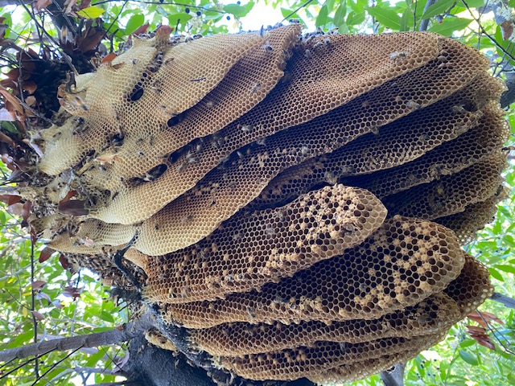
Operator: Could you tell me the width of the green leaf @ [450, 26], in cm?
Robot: 2.1 cm, roughly.
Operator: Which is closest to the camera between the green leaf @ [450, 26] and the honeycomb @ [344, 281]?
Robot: Closer: the honeycomb
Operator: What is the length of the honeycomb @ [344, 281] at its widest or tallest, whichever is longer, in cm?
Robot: About 24.6 cm.
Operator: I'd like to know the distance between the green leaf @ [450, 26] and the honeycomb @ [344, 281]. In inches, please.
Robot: Straight line: 15.1 in.
